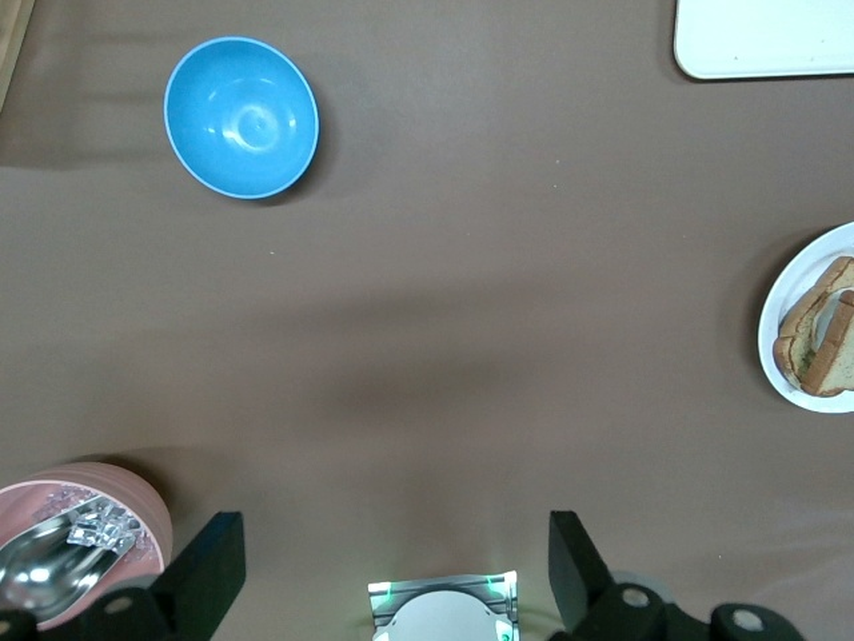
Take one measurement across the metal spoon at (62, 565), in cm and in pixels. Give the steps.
True size ≈ 9.4 cm
Endpoints: (35, 525), (82, 594)
Size in pixels = √((82 − 35)² + (594 − 525)²) = 83 px
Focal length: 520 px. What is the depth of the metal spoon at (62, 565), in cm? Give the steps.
Distance from the camera = focal length × true size ÷ size in pixels = 520 × 9.4 ÷ 83 = 58.9 cm
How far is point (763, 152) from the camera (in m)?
0.541
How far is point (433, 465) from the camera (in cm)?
62.4
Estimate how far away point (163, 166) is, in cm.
51.4
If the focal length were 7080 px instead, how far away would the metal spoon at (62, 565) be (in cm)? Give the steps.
Distance from the camera = focal length × true size ÷ size in pixels = 7080 × 9.4 ÷ 83 = 801.8 cm
